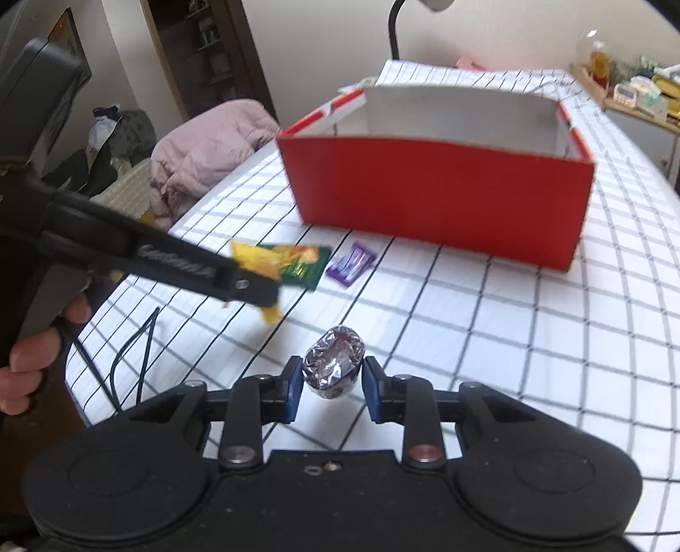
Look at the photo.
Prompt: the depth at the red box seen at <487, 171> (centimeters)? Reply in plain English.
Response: The distance between the lens and the red box seen at <487, 171> is 21.6 cm.

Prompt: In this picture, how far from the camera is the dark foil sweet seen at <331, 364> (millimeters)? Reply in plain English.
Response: The depth of the dark foil sweet seen at <331, 364> is 133 mm.

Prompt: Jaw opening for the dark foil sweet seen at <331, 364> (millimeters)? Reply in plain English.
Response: In reality, the dark foil sweet seen at <331, 364> is 31 mm wide.

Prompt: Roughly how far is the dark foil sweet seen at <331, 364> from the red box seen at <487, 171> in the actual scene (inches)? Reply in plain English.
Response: The vector from the dark foil sweet seen at <331, 364> to the red box seen at <487, 171> has a length of 7.6 in.

